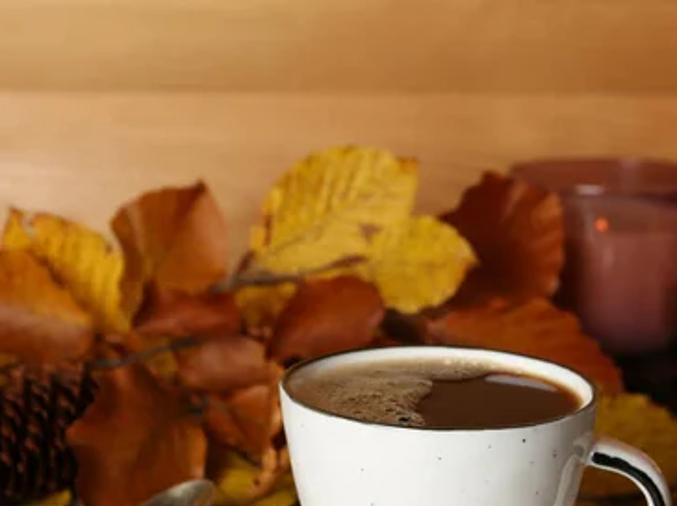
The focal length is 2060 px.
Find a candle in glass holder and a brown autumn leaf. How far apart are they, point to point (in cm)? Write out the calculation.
Candle in glass holder: at (629, 245), depth ≈ 88.6 cm
Brown autumn leaf: at (527, 336), depth ≈ 81.5 cm
Difference across the image ≈ 6.2 cm
Depth difference = 88.6 - 81.5 = 7.1 cm
Total distance = √(difference across the image² + depth difference²) = √(6.2² + 7.1²) = 9.4 cm
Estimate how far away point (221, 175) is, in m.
0.946
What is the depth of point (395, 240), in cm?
82.7
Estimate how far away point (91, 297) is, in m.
0.814
